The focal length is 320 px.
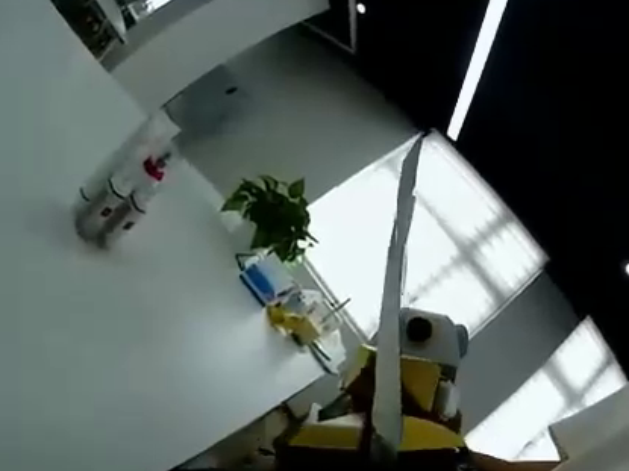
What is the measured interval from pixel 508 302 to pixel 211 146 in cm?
318.7

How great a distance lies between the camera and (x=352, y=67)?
3.23m

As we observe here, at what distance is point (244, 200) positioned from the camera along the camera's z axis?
1283mm

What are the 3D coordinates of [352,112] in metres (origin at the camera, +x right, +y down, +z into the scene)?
(0.339, -1.236, 3.045)

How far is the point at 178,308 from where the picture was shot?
49.5 centimetres

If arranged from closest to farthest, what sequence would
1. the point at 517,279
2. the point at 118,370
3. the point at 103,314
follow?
the point at 118,370, the point at 103,314, the point at 517,279

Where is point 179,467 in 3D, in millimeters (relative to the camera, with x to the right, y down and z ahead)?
(-151, 223, 241)

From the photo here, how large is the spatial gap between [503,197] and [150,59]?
3.42 m

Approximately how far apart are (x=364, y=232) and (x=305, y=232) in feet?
4.93

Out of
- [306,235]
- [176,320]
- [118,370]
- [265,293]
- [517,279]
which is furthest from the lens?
[517,279]

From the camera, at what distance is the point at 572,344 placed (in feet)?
7.10

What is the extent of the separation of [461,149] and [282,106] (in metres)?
1.84

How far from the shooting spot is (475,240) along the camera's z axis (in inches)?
101.49

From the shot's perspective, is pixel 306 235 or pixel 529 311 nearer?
pixel 306 235

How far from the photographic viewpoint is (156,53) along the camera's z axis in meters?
2.15

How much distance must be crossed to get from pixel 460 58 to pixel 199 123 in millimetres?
2619

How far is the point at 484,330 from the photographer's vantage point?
2.33 metres

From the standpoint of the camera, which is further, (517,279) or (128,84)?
(517,279)

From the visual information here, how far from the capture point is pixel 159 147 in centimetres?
39.5

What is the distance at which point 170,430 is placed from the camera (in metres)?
0.27

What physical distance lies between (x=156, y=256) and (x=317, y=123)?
9.036ft

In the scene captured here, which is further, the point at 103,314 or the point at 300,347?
the point at 300,347

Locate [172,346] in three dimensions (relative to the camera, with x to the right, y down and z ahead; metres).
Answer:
(-0.204, 0.145, 0.397)
